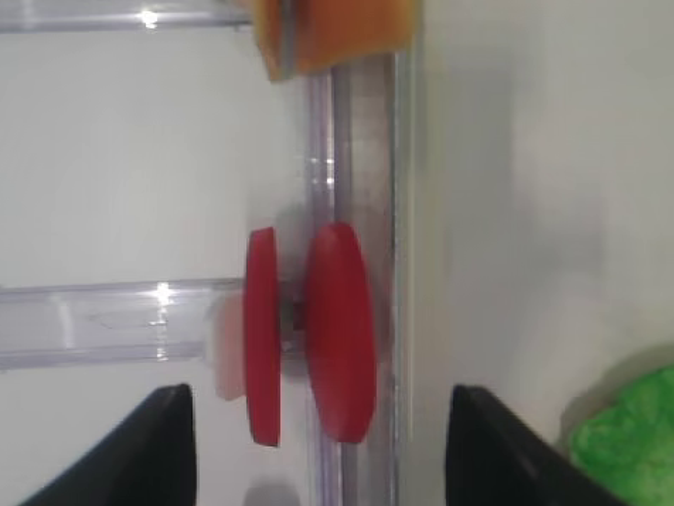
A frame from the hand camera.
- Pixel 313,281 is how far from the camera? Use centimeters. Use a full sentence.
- Along the camera's viewing axis, pixel 313,281 is 26.6cm out.
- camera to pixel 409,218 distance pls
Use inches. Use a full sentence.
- Measured from the camera, pixel 409,218 is 11.7in away.
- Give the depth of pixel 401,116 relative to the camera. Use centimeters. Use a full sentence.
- In this image, the depth of pixel 401,116 is roughly 28.9cm.
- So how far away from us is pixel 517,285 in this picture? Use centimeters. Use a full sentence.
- From where the picture was taken, pixel 517,285 is about 30.3cm away.
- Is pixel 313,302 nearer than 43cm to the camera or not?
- Yes
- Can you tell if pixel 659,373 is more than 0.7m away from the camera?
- No
